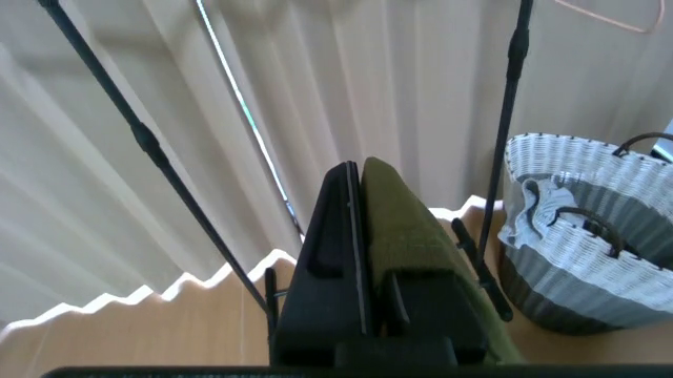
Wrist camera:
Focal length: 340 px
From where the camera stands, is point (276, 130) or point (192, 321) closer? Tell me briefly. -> In the depth comparison of point (276, 130) and point (192, 321), the closer one is point (276, 130).
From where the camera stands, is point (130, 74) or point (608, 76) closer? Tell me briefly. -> In the depth comparison of point (130, 74) and point (608, 76), the closer one is point (130, 74).
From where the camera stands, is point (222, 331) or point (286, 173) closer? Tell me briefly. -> In the depth comparison of point (222, 331) and point (286, 173), the closer one is point (286, 173).
